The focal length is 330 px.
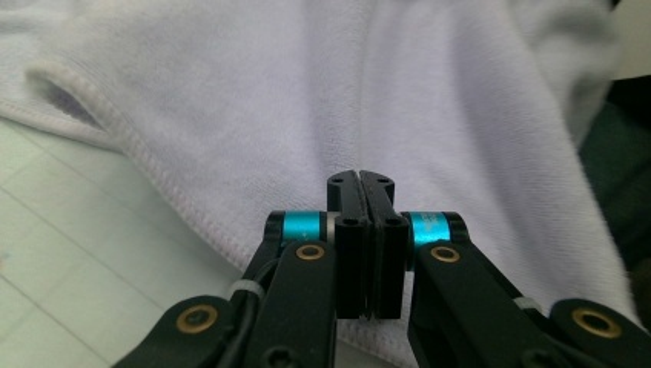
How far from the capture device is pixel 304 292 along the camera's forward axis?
0.06m

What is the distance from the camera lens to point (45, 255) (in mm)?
111

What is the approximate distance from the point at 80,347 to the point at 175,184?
56 mm

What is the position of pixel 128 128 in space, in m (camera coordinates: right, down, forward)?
(-0.061, -0.018, 0.103)

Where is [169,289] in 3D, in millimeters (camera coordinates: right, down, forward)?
(-51, 34, 109)

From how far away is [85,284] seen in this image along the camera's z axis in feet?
0.35

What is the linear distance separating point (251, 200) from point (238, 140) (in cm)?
2.7

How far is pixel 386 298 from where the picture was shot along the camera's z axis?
0.263 ft

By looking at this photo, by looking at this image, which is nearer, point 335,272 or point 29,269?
point 335,272

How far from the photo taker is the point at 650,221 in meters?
0.25

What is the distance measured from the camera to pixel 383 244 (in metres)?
0.08

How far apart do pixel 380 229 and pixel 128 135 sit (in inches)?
3.19

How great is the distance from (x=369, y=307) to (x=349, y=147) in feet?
0.19

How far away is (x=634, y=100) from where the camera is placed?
0.28 meters

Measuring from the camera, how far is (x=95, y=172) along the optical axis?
0.13 meters

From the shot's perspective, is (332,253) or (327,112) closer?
(332,253)

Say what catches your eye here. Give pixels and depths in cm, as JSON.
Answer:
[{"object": "towel", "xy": [323, 98], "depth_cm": 14.1}, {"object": "mat", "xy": [69, 253], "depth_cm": 11.2}]

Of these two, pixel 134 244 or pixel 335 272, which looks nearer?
pixel 335 272
